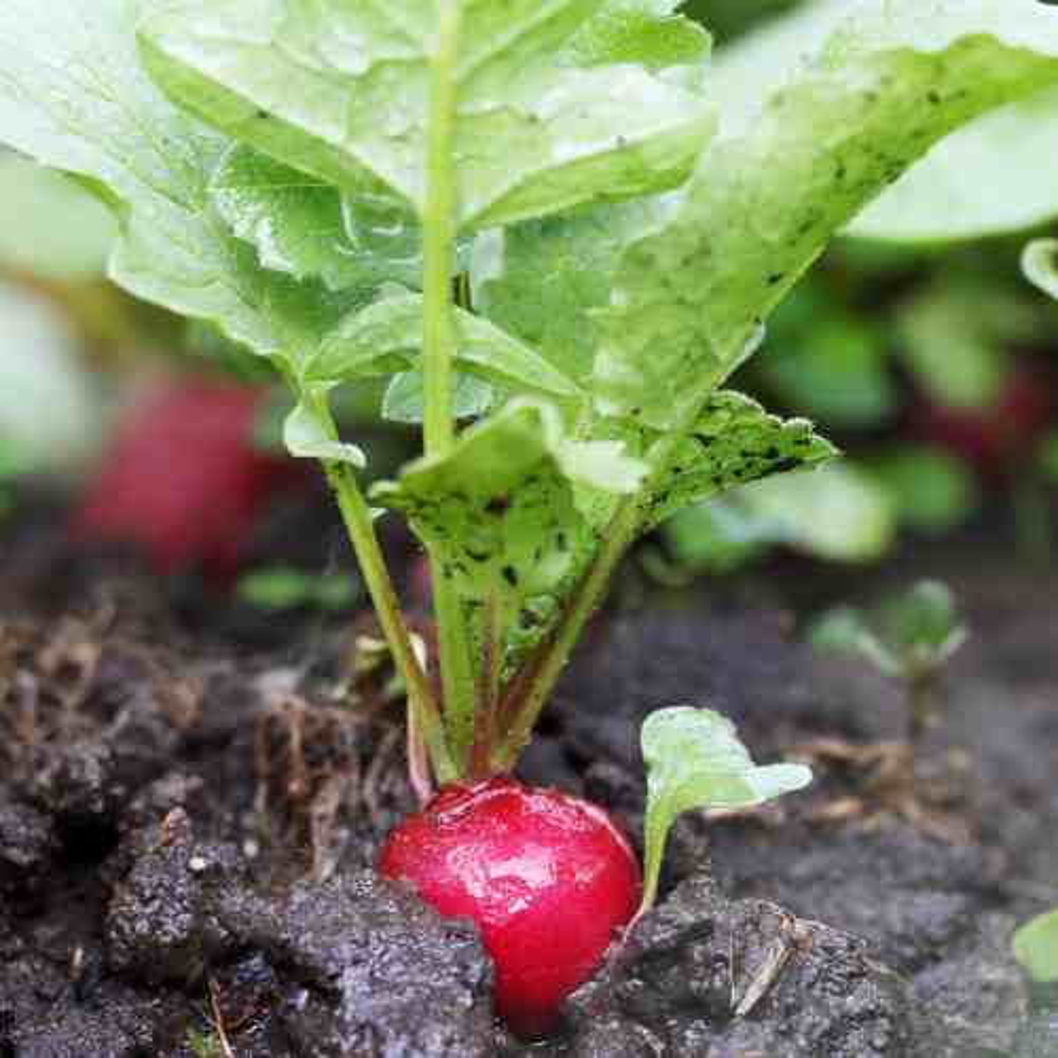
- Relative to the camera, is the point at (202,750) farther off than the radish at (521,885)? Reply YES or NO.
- YES
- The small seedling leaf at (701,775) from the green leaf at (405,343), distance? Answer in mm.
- Just about 56 mm.
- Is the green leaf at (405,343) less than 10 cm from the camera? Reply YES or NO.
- NO
